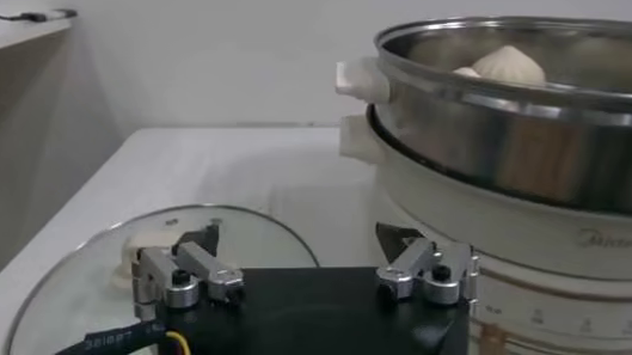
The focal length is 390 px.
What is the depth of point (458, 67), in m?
0.439
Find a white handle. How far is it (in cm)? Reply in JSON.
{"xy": [361, 79], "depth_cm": 33.5}
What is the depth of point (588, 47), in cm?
41.1
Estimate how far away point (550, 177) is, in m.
0.234
